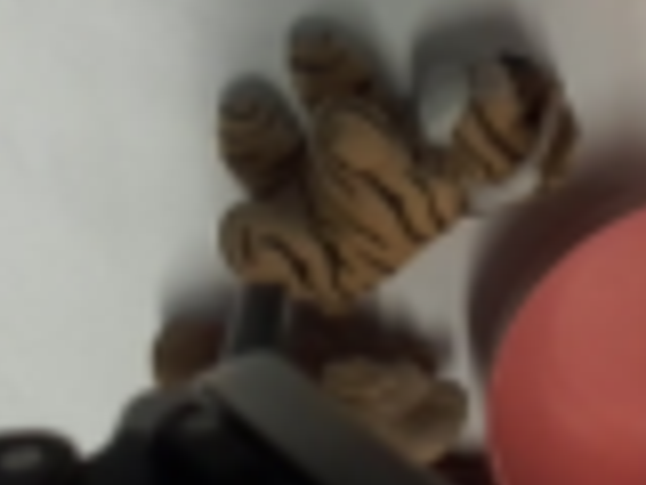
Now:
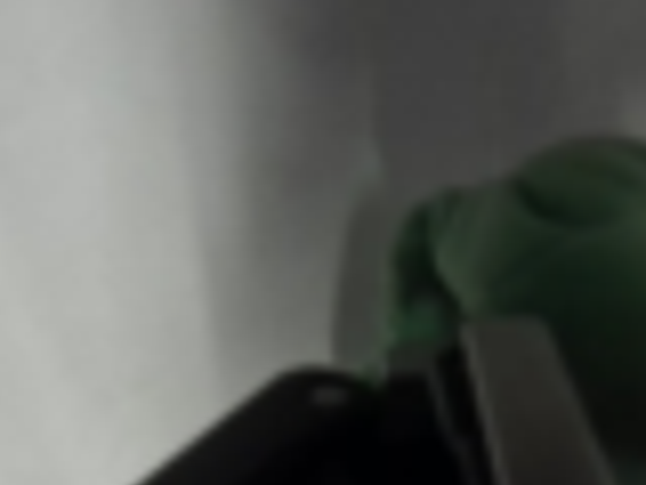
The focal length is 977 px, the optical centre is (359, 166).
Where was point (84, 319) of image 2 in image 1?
out of view
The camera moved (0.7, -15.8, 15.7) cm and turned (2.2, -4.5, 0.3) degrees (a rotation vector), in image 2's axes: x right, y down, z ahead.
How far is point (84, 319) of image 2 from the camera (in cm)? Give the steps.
Match in image 1: out of view, so can't triangulate
Estimated depth ≈ 21.3 cm
